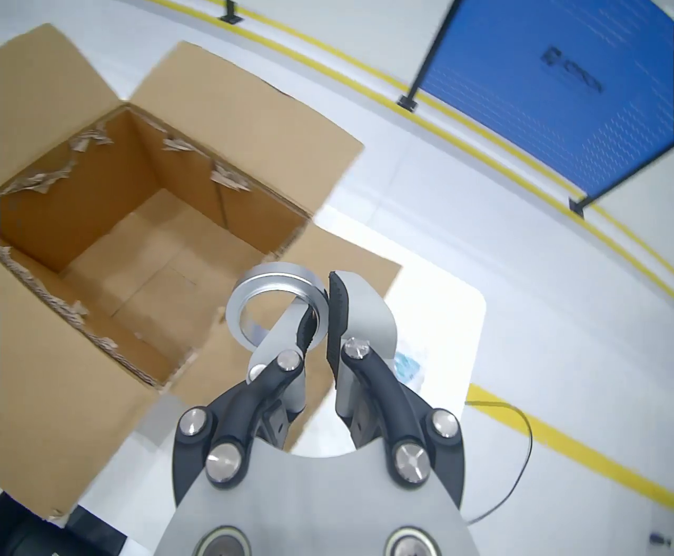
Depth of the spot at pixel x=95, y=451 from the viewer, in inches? 7.0 in
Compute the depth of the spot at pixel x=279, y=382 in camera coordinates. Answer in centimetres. 7.9 cm
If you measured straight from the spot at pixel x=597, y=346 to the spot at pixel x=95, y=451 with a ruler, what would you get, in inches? 82.4 in
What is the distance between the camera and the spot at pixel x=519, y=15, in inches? 49.5 in
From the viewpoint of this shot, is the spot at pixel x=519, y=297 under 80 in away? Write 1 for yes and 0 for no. 1
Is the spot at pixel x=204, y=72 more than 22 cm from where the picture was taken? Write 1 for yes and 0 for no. 1
